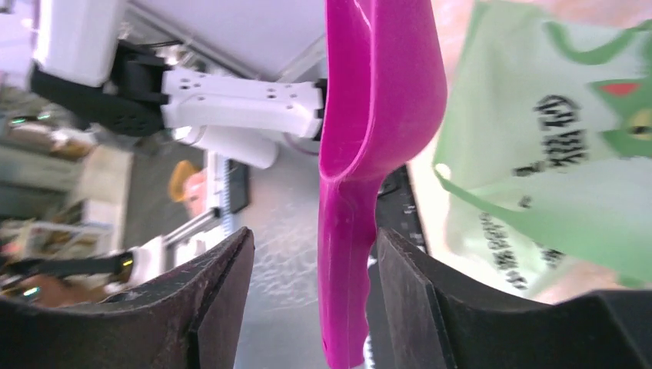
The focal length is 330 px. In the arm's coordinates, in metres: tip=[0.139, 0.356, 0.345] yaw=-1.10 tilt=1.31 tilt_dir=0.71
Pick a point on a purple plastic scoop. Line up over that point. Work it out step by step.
Purple plastic scoop: pixel (386, 103)
Where the gripper would land: (317, 232)
Offset right in the image: about 0.054 m
Offset up in the image: about 0.030 m
Image right, in the arm's axes = (cos(yaw), sin(yaw)) = (cos(-1.10), sin(-1.10)) = (0.454, -0.891)
Image up, in the arm's axes = (-sin(yaw), cos(yaw)) = (0.891, 0.454)
Move = offset right * image right + offset up * image up = 0.054 * (0.454, -0.891) + 0.030 * (0.891, 0.454) = (0.051, -0.034) m
Target = tip + move = (0.139, 0.356) + (0.051, -0.034) = (0.190, 0.322) m
Distance to move = sqrt(0.051^2 + (-0.034)^2) = 0.061 m
Already lined up (within 0.02 m)? 0.061 >= 0.02, so no
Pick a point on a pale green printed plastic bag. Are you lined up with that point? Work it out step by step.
Pale green printed plastic bag: pixel (547, 131)
Where the gripper would land: (317, 232)
Offset right in the image: about 0.081 m
Offset up in the image: about 0.101 m
Image right, in the arm's axes = (cos(yaw), sin(yaw)) = (cos(-1.10), sin(-1.10)) = (0.454, -0.891)
Image up, in the arm's axes = (-sin(yaw), cos(yaw)) = (0.891, 0.454)
Move = offset right * image right + offset up * image up = 0.081 * (0.454, -0.891) + 0.101 * (0.891, 0.454) = (0.127, -0.026) m
Target = tip + move = (0.139, 0.356) + (0.127, -0.026) = (0.266, 0.330) m
Distance to move = sqrt(0.127^2 + (-0.026)^2) = 0.130 m
Lined up (within 0.02 m)? 0.130 >= 0.02, so no
